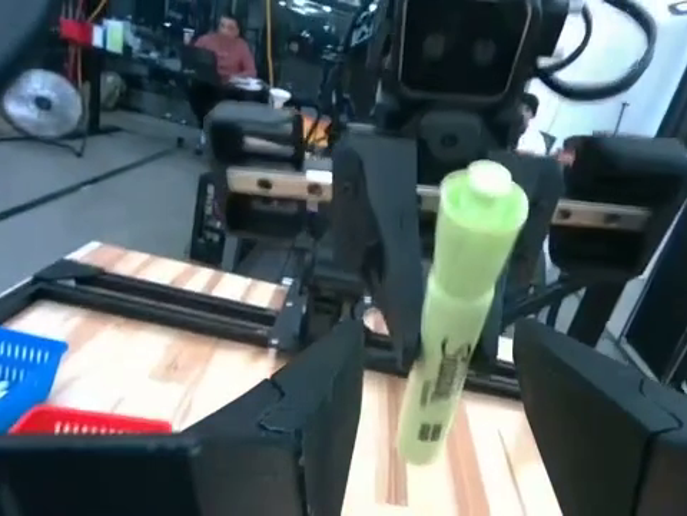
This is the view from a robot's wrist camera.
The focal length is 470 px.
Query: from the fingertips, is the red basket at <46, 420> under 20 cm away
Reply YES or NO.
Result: NO
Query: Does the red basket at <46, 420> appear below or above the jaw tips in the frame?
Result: below
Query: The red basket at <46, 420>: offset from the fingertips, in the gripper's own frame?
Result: 30.7 cm left / 20.0 cm down / 21.8 cm forward
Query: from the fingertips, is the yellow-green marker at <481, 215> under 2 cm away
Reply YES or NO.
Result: NO
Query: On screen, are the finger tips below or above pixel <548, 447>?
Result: above
